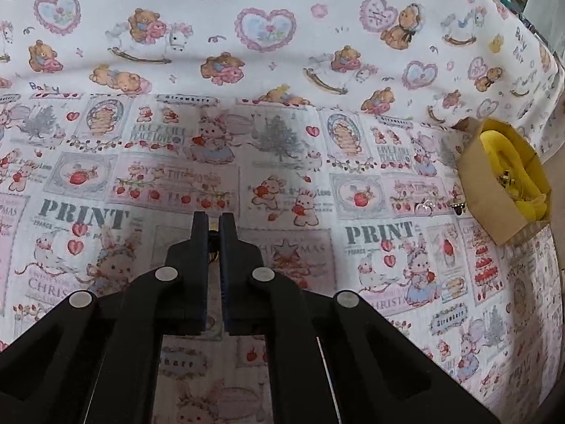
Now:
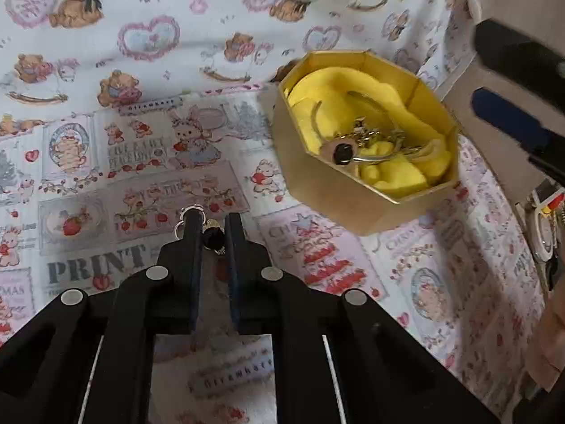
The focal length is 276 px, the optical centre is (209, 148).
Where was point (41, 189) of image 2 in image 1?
[331, 162]
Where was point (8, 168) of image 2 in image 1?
[290, 133]
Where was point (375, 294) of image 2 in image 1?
[500, 283]
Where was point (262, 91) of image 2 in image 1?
[450, 132]
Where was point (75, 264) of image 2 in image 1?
[368, 228]
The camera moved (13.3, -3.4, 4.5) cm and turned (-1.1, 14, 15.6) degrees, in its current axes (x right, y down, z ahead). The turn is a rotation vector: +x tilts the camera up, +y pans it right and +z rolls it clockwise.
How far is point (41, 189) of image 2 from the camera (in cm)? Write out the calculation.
In image 1: (331, 162)
Lens distortion: too large to triangulate
Depth ≈ 13.7 cm
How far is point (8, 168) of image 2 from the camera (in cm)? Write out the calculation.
In image 1: (290, 133)
Lens distortion: too large to triangulate
Depth ≈ 14.2 cm
